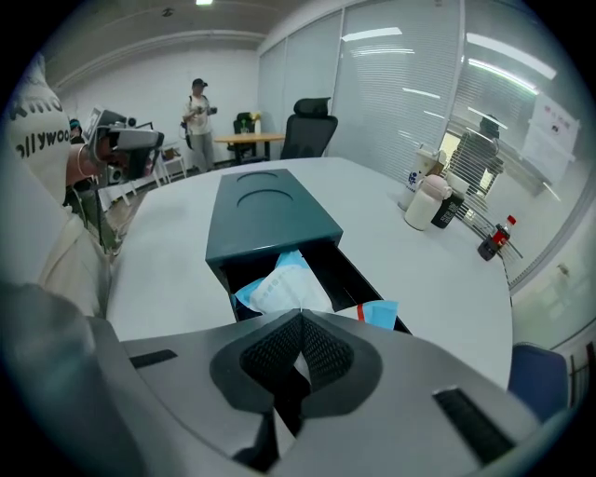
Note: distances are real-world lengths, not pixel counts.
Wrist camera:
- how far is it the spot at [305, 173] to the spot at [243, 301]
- 0.484m
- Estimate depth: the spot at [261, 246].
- 0.132m
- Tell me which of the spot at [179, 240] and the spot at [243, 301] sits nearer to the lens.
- the spot at [243, 301]
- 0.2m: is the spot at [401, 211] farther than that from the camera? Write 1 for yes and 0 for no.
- 1
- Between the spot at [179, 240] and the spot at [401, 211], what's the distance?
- 0.553m
